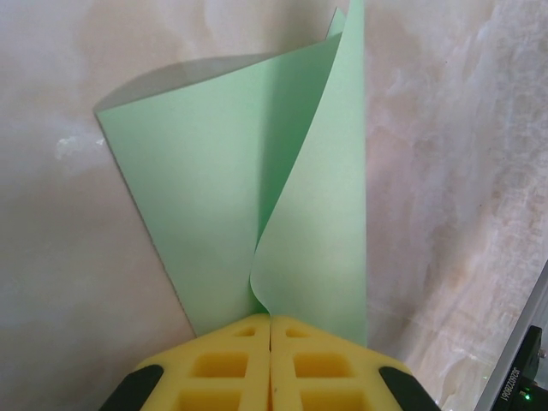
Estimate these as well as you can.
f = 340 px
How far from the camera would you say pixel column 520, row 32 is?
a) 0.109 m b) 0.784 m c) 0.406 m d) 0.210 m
d) 0.210 m

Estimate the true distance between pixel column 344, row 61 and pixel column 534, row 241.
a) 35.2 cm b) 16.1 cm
a) 35.2 cm

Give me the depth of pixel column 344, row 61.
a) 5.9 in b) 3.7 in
b) 3.7 in

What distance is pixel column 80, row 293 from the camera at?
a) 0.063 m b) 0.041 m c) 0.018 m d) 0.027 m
a) 0.063 m

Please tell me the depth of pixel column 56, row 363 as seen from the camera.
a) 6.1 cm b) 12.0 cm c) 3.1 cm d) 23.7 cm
a) 6.1 cm

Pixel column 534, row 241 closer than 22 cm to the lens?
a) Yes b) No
b) No

